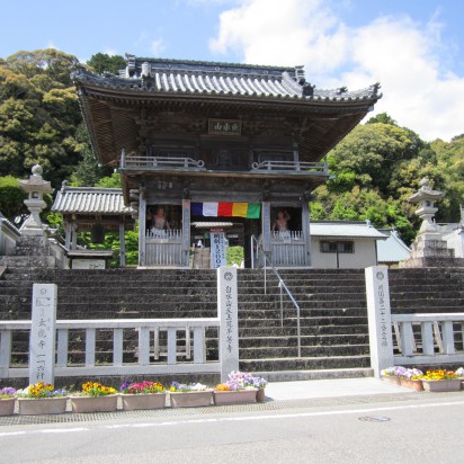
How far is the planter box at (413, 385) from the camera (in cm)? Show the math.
Edge pixels: (400, 383), (423, 386)
Actual size ≈ 36.7 cm
Apparent size = √((423 − 400)² + (386 − 383)²) = 23 px
Focal length ≈ 470 px
Depth = focal length × actual size ÷ apparent size = 470 × 36.7 ÷ 23 = 750.0 cm
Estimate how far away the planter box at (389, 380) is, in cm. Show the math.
Edge pixels: (380, 376), (400, 381)
Actual size ≈ 35.5 cm
Apparent size = √((400 − 380)² + (381 − 376)²) = 21 px
Depth = focal length × actual size ÷ apparent size = 470 × 35.5 ÷ 21 = 794.5 cm
